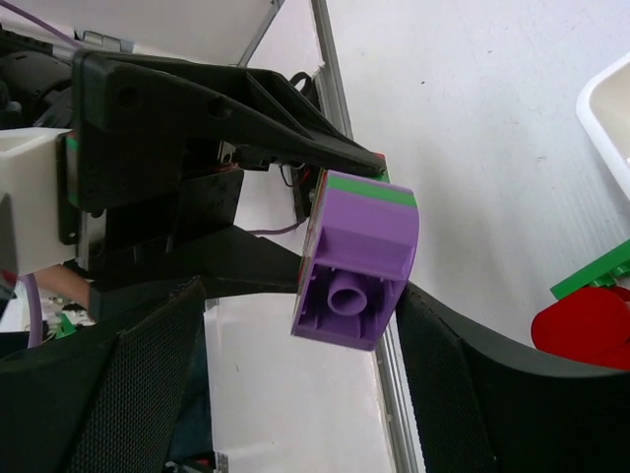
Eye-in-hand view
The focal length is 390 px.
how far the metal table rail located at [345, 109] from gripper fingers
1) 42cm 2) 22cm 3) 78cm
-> 1
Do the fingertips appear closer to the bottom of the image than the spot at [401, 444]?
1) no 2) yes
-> 1
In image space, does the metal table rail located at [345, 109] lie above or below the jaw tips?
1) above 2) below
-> 1
